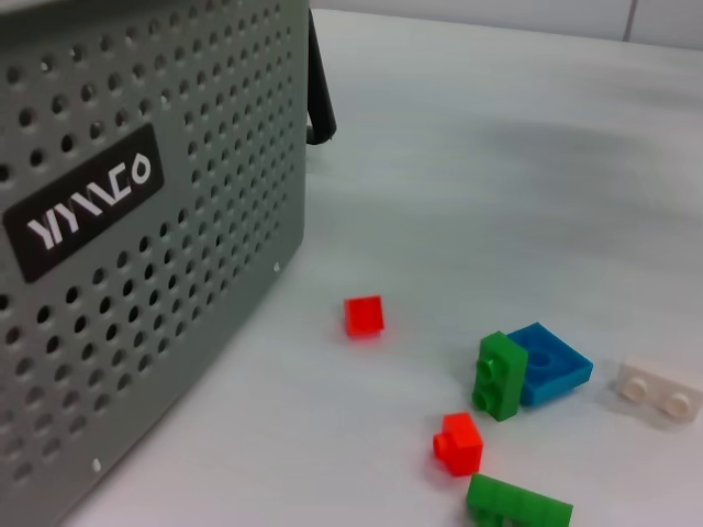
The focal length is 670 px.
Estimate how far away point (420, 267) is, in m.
0.351
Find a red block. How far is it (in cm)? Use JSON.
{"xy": [457, 447], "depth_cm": 22.9}
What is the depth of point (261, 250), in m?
0.291
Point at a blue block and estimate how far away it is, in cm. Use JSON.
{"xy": [557, 368], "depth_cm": 26.8}
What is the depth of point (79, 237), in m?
0.182
